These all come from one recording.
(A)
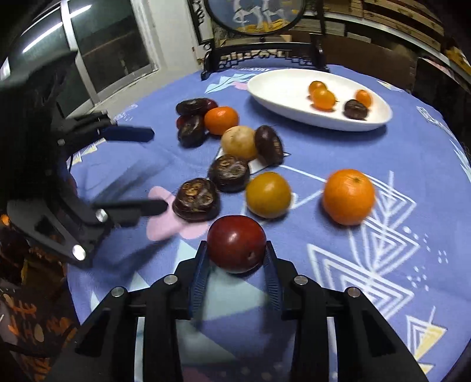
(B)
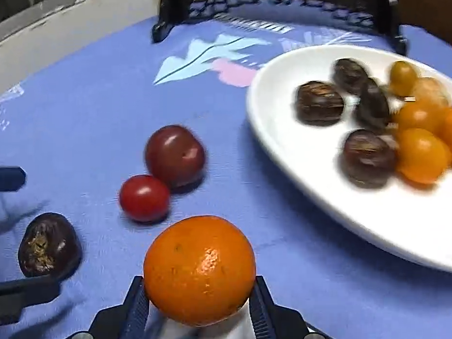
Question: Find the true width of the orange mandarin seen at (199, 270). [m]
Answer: about 0.042 m

